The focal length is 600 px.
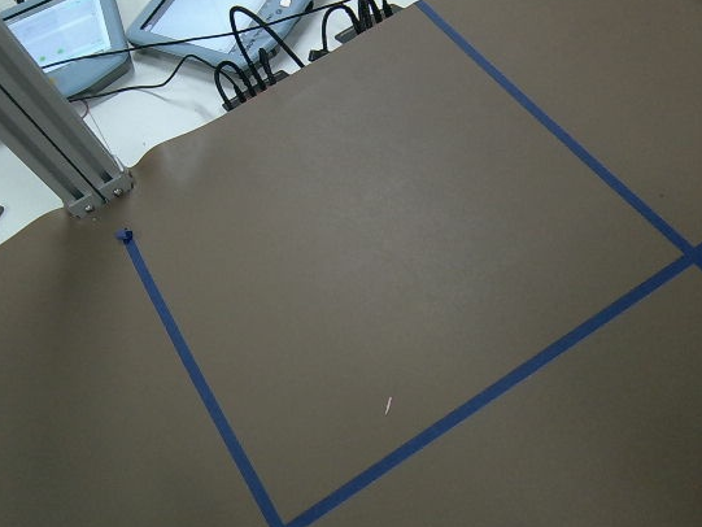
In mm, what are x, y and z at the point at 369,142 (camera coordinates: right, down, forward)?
(18, -120, 600)

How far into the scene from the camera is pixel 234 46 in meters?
0.806

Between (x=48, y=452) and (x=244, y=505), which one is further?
(x=48, y=452)

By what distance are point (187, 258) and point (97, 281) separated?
0.298ft

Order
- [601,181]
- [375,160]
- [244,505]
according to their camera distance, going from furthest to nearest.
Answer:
1. [375,160]
2. [601,181]
3. [244,505]

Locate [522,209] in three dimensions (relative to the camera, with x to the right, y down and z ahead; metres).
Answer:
(0.152, -0.048, 0.536)

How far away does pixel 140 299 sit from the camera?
1.825ft

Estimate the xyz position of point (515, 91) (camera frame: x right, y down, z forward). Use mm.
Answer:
(162, -170, 600)

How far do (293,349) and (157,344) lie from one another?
0.126 m

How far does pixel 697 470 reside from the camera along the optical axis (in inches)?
16.36

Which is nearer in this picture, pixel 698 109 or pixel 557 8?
pixel 698 109

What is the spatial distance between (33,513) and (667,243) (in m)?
0.564

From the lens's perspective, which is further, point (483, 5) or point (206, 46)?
point (206, 46)

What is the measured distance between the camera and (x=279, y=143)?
24.30 inches

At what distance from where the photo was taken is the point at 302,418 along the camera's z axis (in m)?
0.478

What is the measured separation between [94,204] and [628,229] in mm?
504

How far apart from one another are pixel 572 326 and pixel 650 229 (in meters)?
0.113

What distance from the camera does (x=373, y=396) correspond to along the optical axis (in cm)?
47.8

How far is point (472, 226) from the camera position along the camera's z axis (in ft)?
1.757

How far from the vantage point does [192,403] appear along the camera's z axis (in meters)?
0.500

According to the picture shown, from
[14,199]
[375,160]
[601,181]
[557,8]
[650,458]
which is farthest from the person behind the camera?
[14,199]

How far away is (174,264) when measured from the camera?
1.864ft

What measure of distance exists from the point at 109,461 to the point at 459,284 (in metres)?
0.327
